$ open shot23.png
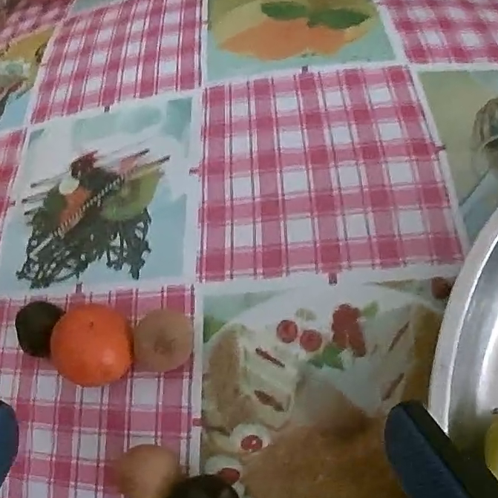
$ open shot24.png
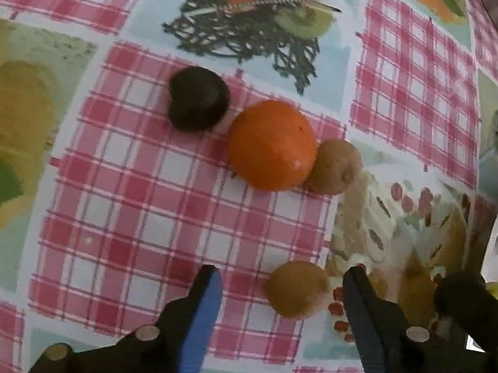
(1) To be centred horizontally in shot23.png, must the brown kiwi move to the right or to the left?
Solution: Right
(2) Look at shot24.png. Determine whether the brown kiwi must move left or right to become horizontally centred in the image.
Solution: Left
